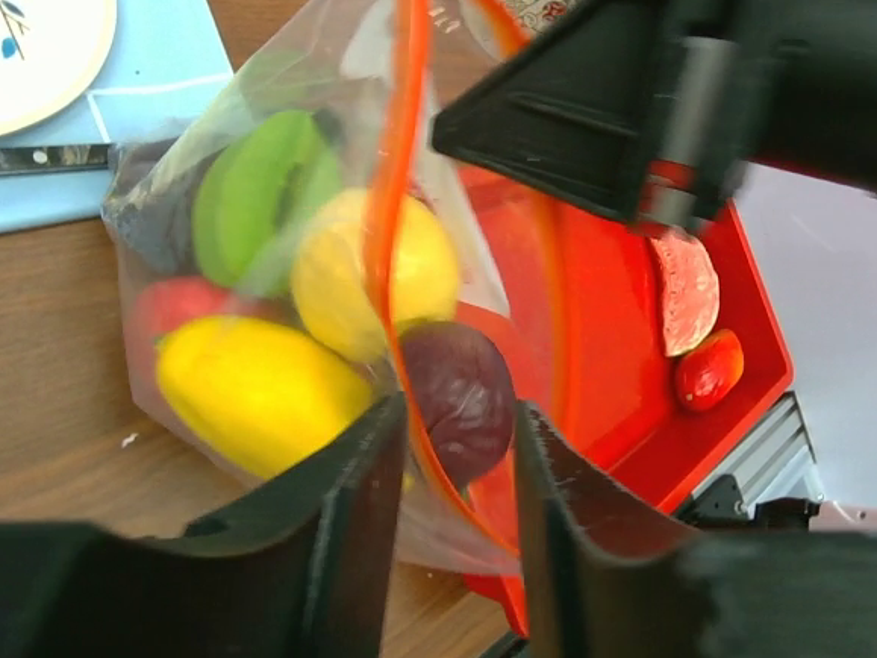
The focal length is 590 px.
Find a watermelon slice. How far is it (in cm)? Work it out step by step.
Pixel: (688, 276)
Endpoints: (660, 295), (719, 287)
Apparent size = √((719 - 660)² + (295 - 287)²) = 60 px
Physical size ≈ 6.2 cm
Distance = focal length × physical size / apparent size = 590 × 6.2 / 60 = 61.0 cm
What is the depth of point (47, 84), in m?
0.310
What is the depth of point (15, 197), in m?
0.295
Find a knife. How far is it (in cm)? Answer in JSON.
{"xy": [59, 158], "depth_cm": 30.7}
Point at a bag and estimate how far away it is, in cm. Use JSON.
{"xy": [285, 344], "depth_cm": 23.4}
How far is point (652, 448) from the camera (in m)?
0.546
